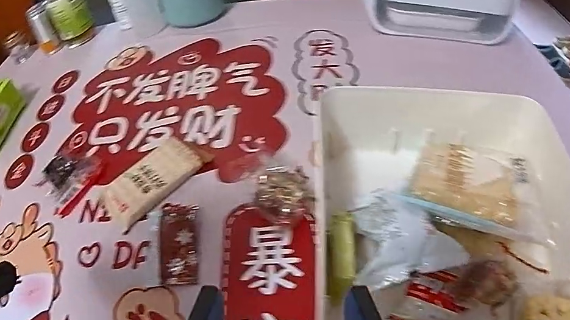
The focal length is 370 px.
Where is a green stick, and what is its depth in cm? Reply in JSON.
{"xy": [341, 261], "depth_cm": 29.1}
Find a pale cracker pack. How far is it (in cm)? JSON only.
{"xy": [463, 176], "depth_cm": 29.8}
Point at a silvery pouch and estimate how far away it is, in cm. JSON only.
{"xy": [389, 243], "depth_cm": 27.0}
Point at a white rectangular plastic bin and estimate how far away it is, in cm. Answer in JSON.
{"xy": [550, 160], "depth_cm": 30.6}
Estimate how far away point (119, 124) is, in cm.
47.6
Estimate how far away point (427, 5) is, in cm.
48.0
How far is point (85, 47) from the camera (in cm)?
62.6
